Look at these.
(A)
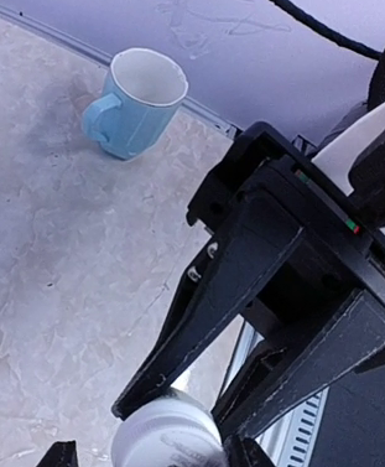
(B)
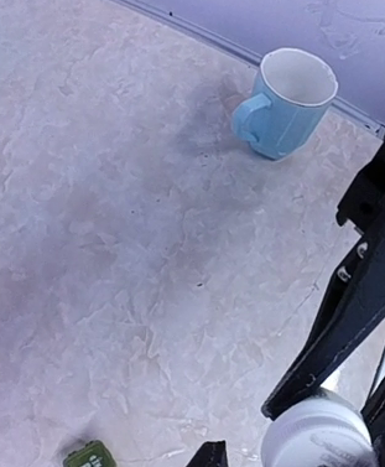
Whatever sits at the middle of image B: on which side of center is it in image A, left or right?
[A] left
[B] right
A
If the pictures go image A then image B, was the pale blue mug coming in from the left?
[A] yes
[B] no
A
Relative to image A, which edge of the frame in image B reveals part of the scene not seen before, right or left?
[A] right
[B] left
B
